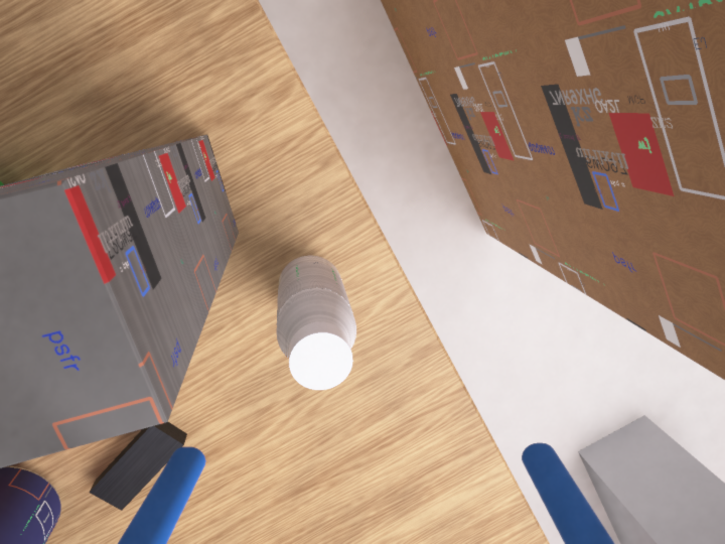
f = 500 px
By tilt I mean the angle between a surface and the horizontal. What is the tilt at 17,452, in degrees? roughly 0 deg
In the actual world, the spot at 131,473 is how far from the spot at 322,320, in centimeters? roughly 20.9 cm
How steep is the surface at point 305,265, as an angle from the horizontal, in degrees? roughly 90 deg
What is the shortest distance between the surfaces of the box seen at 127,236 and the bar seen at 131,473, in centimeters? roughly 11.2 cm
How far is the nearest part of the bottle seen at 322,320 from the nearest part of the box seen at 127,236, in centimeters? roughly 3.7 cm
